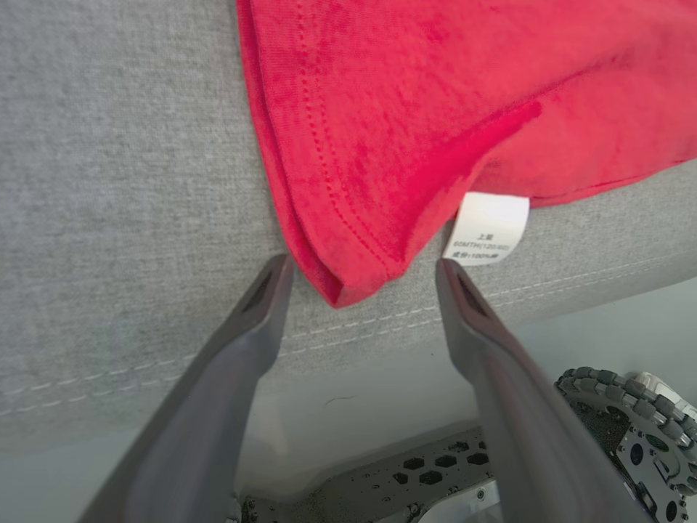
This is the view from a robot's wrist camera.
**How far from the camera would you say the point at (x=525, y=252) is, in mm? Digits only.**
145

**How far from the camera would you say the white label at pixel (x=488, y=224) is, in mm? Digits only.**
122

**How far from the camera would you say the point at (x=140, y=250) is, in mm? Digits only.**
92

